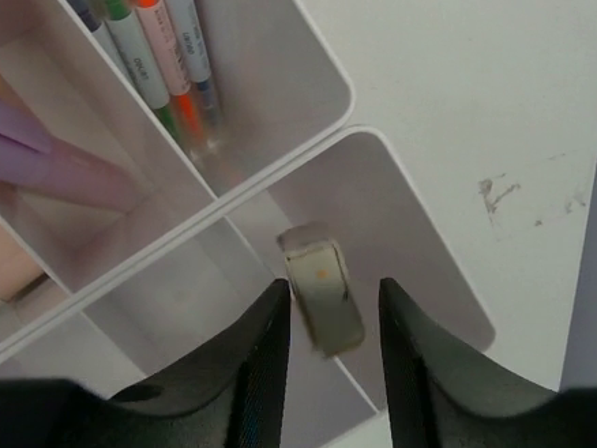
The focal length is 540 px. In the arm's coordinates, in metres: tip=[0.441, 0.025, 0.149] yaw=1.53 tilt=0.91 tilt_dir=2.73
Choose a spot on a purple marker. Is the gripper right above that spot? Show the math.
Purple marker: at (15, 138)
Going straight down, the gripper lands at: (334, 276)
Error right in the image ≈ -0.081 m
Error up in the image ≈ 0.039 m
Image right, in the arm's axes = (cos(yaw), sin(yaw)) = (cos(1.53), sin(1.53)) = (0.041, 0.999)
Image up, in the arm's axes = (-sin(yaw), cos(yaw)) = (-0.999, 0.041)
Move = error right × image right + error up × image up = -0.081 × (0.041, 0.999) + 0.039 × (-0.999, 0.041) = (-0.042, -0.079) m
Target = tip + move = (0.441, 0.025) + (-0.042, -0.079) = (0.399, -0.054) m
Length of the move = √((-0.042)² + (-0.079)²) = 0.089 m
Lined up (within 0.02 m)? 0.089 ≥ 0.02, so no
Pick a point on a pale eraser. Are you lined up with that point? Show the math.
Pale eraser: at (316, 270)
Going straight down, the gripper lands at: (334, 276)
Error right in the image ≈ -0.011 m
Error up in the image ≈ 0.005 m
Image right, in the arm's axes = (cos(yaw), sin(yaw)) = (cos(1.53), sin(1.53)) = (0.041, 0.999)
Image up, in the arm's axes = (-sin(yaw), cos(yaw)) = (-0.999, 0.041)
Move = error right × image right + error up × image up = -0.011 × (0.041, 0.999) + 0.005 × (-0.999, 0.041) = (-0.005, -0.011) m
Target = tip + move = (0.441, 0.025) + (-0.005, -0.011) = (0.436, 0.014) m
Length of the move = √((-0.005)² + (-0.011)²) = 0.012 m
Lined up (within 0.02 m)? 0.012 < 0.02, so yes
